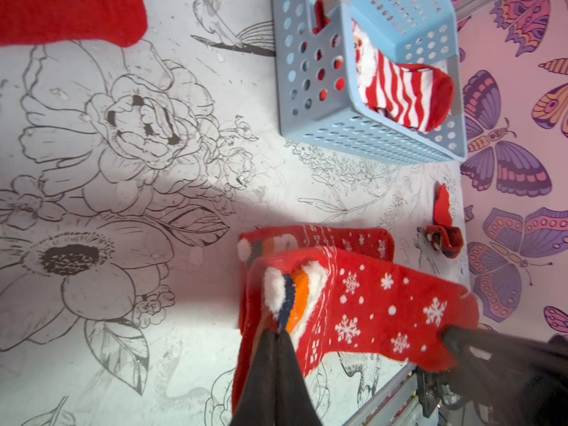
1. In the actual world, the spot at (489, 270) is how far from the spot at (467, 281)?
0.065 metres
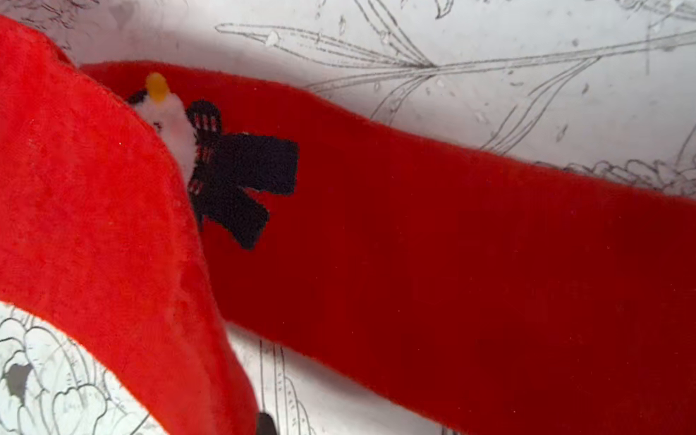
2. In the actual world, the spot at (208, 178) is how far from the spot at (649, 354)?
0.138 metres
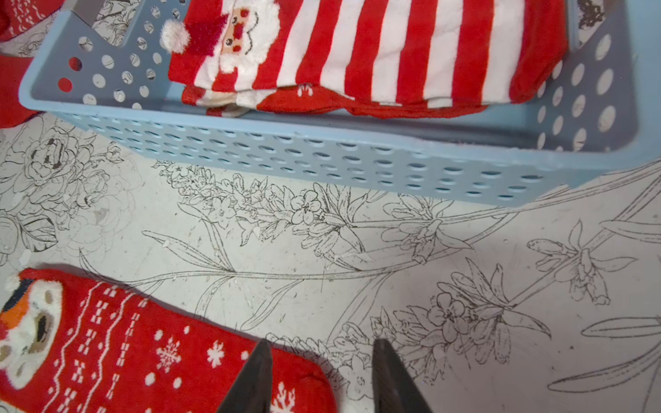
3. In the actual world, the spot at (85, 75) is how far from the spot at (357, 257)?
0.204 metres
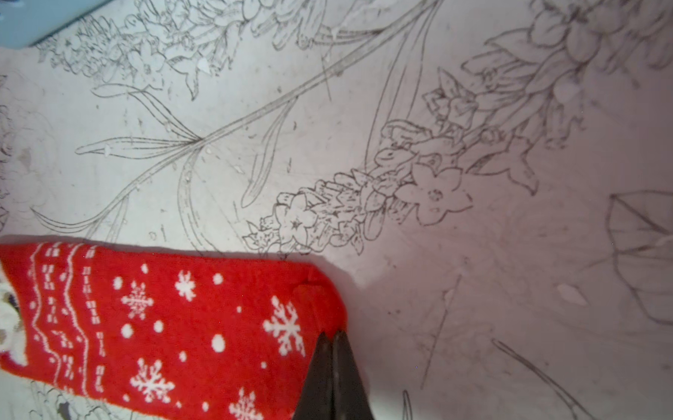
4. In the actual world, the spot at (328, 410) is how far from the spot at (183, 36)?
0.136 metres
